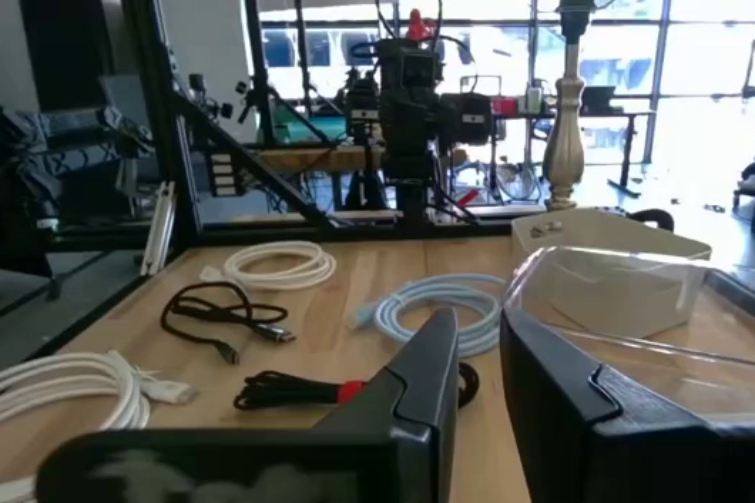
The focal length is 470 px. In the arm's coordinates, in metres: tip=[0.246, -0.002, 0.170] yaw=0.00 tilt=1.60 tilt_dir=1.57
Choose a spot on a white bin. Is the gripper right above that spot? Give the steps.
White bin: pixel (626, 301)
Where the gripper would land: below the image
Gap right in the image ≈ 0.155 m
Gap up in the image ≈ 0.305 m
Image right, in the arm's axes = (cos(yaw), sin(yaw)) = (cos(0.00), sin(0.00)) = (1.000, 0.000)
Image up, in the arm's axes = (-sin(yaw), cos(yaw)) = (0.000, 1.000)
Move = gap right * image right + gap up * image up = 0.155 * (1.000, 0.000) + 0.305 * (0.000, 1.000) = (0.155, 0.305) m
New position = tip + move = (0.246, -0.002) + (0.155, 0.305) = (0.401, 0.303) m
Length of the move = sqrt(0.155^2 + 0.305^2) = 0.342 m
Lined up (within 0.02 m)? 0.342 >= 0.02, so no
